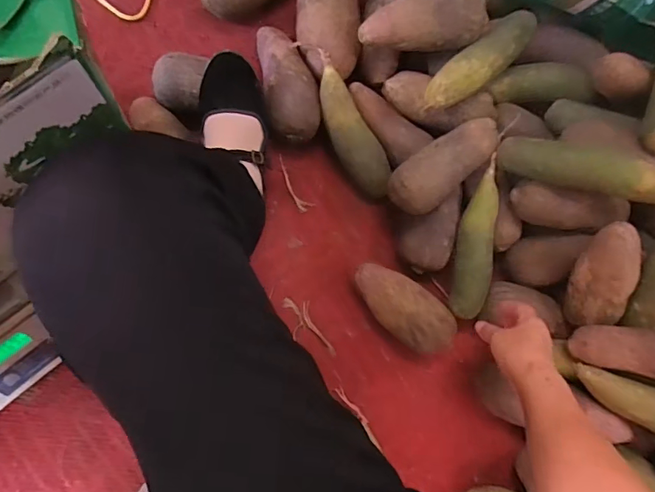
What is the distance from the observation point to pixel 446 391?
27.70 inches

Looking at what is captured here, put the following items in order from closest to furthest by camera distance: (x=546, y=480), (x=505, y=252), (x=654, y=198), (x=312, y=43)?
(x=546, y=480) < (x=654, y=198) < (x=312, y=43) < (x=505, y=252)

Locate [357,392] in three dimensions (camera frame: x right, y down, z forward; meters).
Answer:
(0.043, 0.209, 0.668)

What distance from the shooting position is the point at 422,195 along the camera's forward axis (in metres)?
0.603

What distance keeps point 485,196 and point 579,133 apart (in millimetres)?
137

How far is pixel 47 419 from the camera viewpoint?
594 millimetres

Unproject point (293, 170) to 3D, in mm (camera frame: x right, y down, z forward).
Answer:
(-51, -112, 689)

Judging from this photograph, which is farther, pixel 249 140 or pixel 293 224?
pixel 293 224

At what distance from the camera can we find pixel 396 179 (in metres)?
0.615

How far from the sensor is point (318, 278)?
2.253ft

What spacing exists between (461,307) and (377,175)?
0.727 ft

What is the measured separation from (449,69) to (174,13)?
411mm

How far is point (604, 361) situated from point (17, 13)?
0.719 m

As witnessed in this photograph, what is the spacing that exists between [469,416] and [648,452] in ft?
0.749

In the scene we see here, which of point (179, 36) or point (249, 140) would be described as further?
point (179, 36)

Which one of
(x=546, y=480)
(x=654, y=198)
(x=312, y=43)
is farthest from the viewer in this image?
(x=312, y=43)

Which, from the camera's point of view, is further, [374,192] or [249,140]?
[374,192]

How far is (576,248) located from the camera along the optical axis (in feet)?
2.182

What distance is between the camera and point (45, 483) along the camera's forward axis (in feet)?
1.960

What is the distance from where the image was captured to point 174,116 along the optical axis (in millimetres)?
627

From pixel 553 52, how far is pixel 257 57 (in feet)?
1.478

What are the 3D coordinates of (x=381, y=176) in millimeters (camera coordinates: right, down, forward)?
(77, -100, 670)

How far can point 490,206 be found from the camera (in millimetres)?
647
